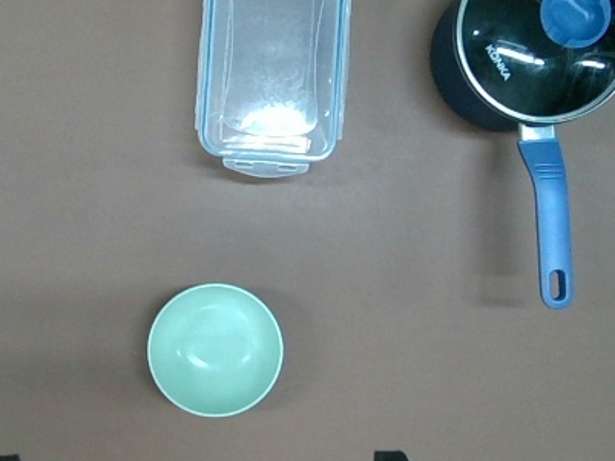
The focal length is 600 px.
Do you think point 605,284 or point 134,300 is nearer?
point 134,300

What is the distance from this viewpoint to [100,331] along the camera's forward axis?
61.1 centimetres

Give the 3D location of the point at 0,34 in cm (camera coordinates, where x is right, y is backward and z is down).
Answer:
(-32.1, -59.1, -20.6)

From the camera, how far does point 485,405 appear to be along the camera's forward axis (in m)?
0.667

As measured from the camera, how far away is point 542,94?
0.599 meters

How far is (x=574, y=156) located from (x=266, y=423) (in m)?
0.439

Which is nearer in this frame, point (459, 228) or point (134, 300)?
point (134, 300)

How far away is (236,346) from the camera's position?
624 mm

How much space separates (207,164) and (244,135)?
5.9cm

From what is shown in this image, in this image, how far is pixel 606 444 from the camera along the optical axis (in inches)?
26.96

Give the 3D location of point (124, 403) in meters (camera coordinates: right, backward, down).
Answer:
(-0.196, -0.615, 0.187)

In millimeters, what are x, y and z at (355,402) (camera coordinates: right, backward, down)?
(50, -648, 186)

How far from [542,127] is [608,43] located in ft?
0.349

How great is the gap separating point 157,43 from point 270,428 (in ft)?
1.405

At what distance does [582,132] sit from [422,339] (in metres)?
0.280

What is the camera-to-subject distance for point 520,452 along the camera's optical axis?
0.672 metres

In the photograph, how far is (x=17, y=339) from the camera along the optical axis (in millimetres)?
599

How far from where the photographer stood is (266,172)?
60.6 centimetres

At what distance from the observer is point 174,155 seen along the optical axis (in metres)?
0.618

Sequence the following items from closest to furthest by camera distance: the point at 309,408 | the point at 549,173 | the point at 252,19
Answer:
1. the point at 549,173
2. the point at 252,19
3. the point at 309,408

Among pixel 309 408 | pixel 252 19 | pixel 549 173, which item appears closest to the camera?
pixel 549 173

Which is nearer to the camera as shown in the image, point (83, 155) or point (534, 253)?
point (83, 155)

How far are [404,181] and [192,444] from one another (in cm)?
36.4
